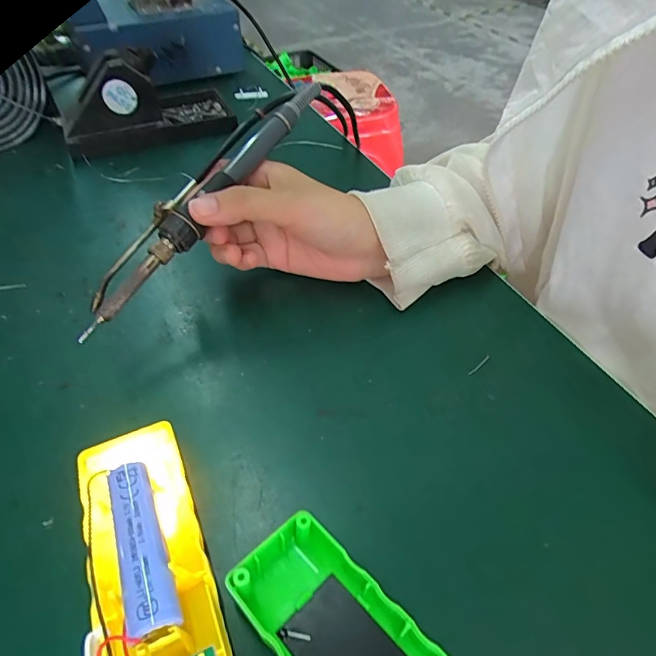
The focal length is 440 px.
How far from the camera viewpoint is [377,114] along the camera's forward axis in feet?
3.46

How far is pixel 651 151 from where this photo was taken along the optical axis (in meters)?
0.20

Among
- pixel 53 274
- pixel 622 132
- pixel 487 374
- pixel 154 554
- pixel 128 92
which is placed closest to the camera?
pixel 154 554

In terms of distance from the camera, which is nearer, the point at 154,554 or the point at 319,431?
the point at 154,554

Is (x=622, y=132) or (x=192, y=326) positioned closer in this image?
(x=622, y=132)

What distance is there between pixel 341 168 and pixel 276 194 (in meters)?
0.20

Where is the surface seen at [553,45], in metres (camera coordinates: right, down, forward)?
(0.106, -0.133, 0.208)

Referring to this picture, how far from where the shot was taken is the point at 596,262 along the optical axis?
238 mm

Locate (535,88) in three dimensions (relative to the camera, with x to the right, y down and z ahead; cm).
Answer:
(10.6, -12.2, 22.5)

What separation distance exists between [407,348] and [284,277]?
3.88 inches

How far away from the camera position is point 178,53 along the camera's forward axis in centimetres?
51.5

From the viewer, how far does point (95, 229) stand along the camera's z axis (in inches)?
12.97

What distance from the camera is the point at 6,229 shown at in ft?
1.08

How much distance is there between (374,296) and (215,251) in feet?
0.35

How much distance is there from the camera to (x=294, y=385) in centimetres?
24.8

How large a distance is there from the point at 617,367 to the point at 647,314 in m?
0.04

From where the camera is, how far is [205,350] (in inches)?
10.29

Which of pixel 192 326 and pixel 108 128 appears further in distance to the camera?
pixel 108 128

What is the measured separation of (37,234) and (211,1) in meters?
0.33

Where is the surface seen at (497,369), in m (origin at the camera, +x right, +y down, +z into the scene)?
(0.098, 0.024, 0.253)

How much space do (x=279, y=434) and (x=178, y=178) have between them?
255 millimetres

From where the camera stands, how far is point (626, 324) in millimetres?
237

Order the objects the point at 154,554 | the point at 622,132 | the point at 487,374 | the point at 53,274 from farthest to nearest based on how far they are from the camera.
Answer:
the point at 53,274, the point at 487,374, the point at 622,132, the point at 154,554
